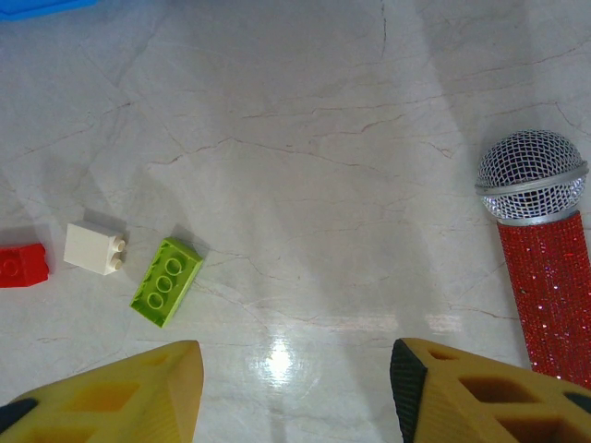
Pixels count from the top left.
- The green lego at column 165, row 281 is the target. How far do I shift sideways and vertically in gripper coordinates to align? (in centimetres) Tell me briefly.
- The gripper should go 9.7 cm left and 8.8 cm down.
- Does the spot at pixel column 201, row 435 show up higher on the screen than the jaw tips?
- No.
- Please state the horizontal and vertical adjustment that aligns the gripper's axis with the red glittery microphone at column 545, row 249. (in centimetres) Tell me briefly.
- You'd move 13.2 cm right and 2.4 cm down.
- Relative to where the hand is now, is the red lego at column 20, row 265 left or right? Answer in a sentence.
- Horizontally, the red lego at column 20, row 265 is offset from the gripper to the left.
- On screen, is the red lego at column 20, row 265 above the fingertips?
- Yes.
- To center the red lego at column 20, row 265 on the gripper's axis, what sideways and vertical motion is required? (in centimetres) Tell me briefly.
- It's 21.4 cm left and 8.2 cm down.
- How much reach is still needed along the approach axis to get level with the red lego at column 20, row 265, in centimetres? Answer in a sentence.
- Along the gripper's pointing direction, the red lego at column 20, row 265 lies ahead of the fingertips by 16.9 cm.
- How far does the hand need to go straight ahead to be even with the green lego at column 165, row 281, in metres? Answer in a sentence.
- Measured along the approach axis, the fingertips are short of the green lego at column 165, row 281 by 0.157 m.
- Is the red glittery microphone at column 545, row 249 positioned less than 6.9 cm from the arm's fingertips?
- No
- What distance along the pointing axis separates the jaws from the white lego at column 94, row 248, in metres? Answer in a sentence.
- The gripper's remaining advance to be level with the white lego at column 94, row 248 is 0.168 m.
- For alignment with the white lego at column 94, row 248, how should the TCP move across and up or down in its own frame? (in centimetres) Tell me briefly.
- Go 15.1 cm left and 6.6 cm down.
